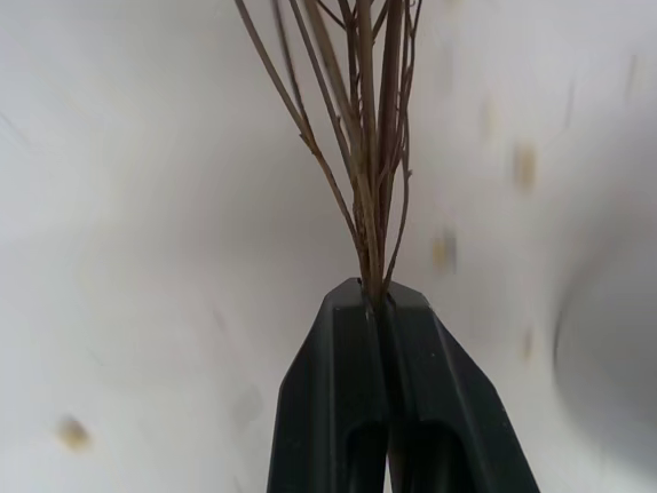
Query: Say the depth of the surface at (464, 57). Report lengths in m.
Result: 0.163
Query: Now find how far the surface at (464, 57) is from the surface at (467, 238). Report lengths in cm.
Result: 6.5
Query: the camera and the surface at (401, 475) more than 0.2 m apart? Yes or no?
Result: No.
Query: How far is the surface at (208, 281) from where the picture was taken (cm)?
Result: 14.8
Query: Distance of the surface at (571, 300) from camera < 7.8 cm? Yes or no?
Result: No.
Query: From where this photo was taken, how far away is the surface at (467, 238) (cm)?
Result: 15.9
